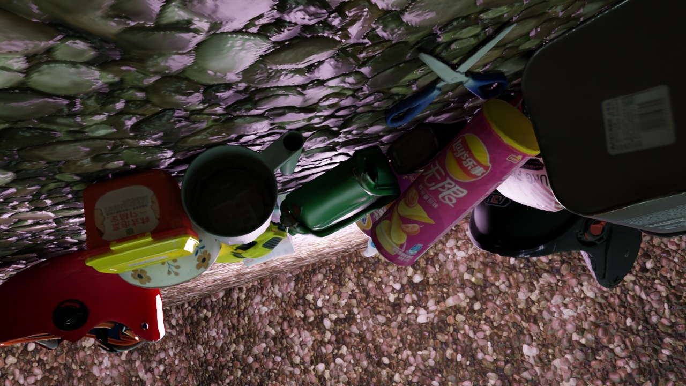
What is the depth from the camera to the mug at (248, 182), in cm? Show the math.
Opposite edges: (185, 171), (293, 171)
Physical size parallel to the image plane ≈ 10.5 cm
Size in the image = 293 − 185 = 108 px
Focal length ≈ 490 px
Depth = focal length × physical size / size in the image = 490 × 10.5 / 108 = 47.6 cm
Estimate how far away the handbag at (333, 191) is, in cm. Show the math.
Opposite edges: (283, 226), (391, 166)
Physical size parallel to the image plane ≈ 14.4 cm
Size in the image = √((391 − 283)² + (226 − 166)²) = 124 px
Depth = focal length × physical size / size in the image = 490 × 14.4 / 124 = 56.9 cm
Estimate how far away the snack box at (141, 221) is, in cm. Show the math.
Opposite edges: (85, 262), (197, 234)
Physical size parallel to the image plane ≈ 10.7 cm
Size in the image = √((197 − 85)² + (262 − 234)²) = 115 px
Depth = focal length × physical size / size in the image = 490 × 10.7 / 115 = 45.6 cm
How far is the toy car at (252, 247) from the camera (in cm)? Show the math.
Opposite edges: (215, 262), (286, 230)
Physical size parallel to the image plane ≈ 9.2 cm
Size in the image = √((286 − 215)² + (262 − 230)²) = 78 px
Depth = focal length × physical size / size in the image = 490 × 9.2 / 78 = 57.8 cm
